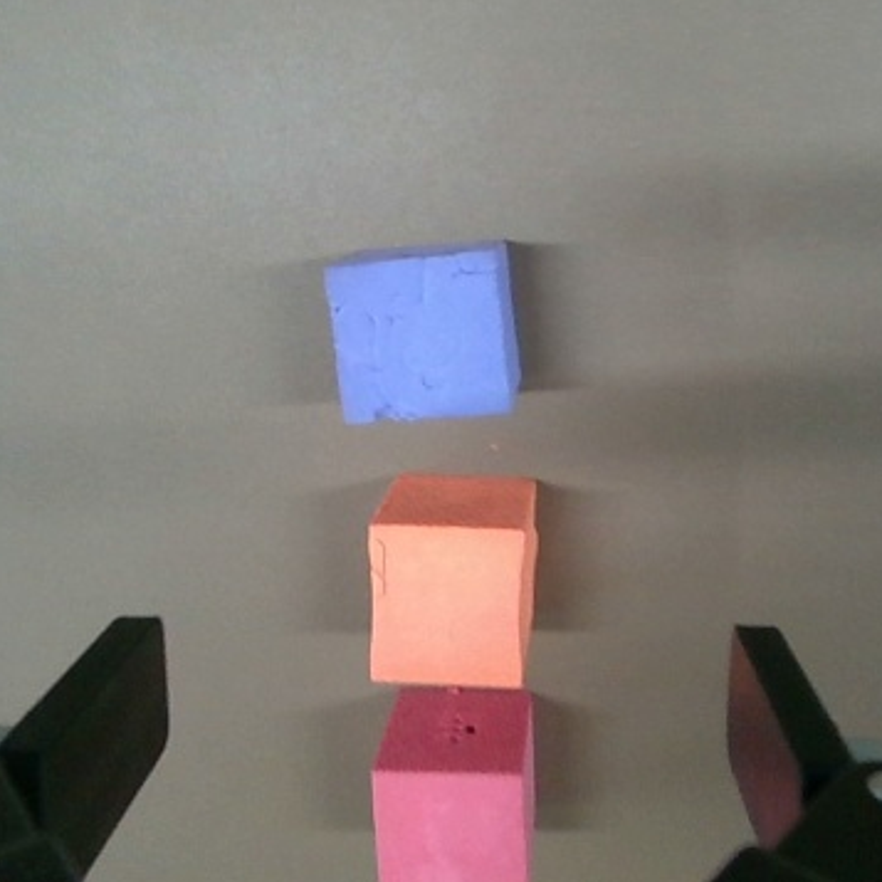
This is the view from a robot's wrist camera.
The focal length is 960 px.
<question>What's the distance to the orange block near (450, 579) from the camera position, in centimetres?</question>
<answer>36 centimetres.</answer>
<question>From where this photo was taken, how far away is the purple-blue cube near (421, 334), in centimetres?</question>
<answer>34 centimetres.</answer>
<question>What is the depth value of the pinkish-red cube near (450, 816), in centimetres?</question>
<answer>38 centimetres.</answer>
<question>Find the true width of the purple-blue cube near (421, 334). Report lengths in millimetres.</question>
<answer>65 millimetres.</answer>
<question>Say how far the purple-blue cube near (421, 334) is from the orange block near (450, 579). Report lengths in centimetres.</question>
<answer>10 centimetres.</answer>
